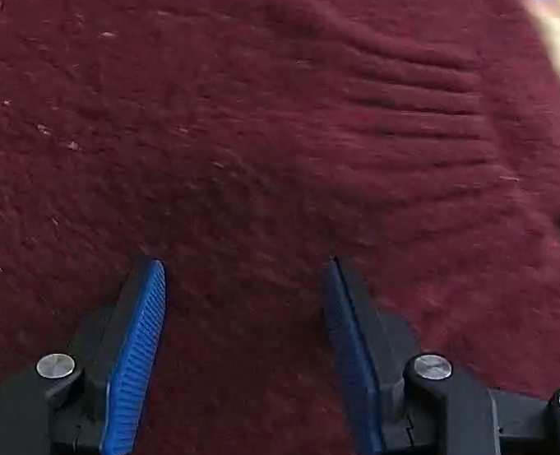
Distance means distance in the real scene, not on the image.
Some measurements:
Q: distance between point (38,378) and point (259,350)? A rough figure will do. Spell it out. six centimetres
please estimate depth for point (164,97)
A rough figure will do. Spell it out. fourteen centimetres
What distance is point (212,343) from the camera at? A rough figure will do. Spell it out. twelve centimetres
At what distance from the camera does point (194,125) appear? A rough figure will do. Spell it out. fourteen centimetres
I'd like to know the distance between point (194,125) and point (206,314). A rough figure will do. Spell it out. five centimetres
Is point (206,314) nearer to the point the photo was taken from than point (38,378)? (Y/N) N
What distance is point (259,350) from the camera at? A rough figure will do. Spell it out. twelve centimetres
